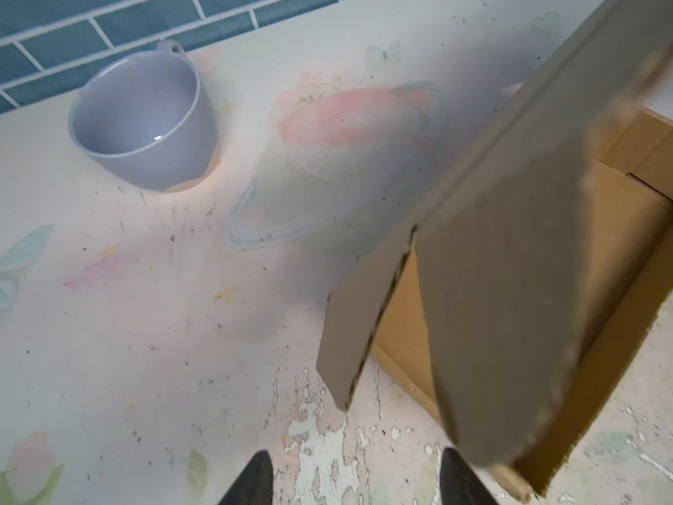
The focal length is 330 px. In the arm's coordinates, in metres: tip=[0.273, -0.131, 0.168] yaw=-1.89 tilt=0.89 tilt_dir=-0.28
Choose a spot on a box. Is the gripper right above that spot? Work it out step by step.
Box: pixel (630, 270)
Where the gripper would land: (366, 437)
Error right in the image ~ 0.225 m
Error up in the image ~ 0.117 m
Image right, in the arm's axes = (cos(yaw), sin(yaw)) = (cos(-1.89), sin(-1.89)) = (-0.314, -0.949)
Image up, in the arm's axes = (-sin(yaw), cos(yaw)) = (0.949, -0.314)
Move = error right * image right + error up * image up = 0.225 * (-0.314, -0.949) + 0.117 * (0.949, -0.314) = (0.040, -0.250) m
New position = tip + move = (0.273, -0.131) + (0.040, -0.250) = (0.313, -0.381) m
Length of the move = sqrt(0.040**2 + (-0.250)**2) = 0.253 m
Lined up (within 0.02 m)? 0.253 >= 0.02, so no
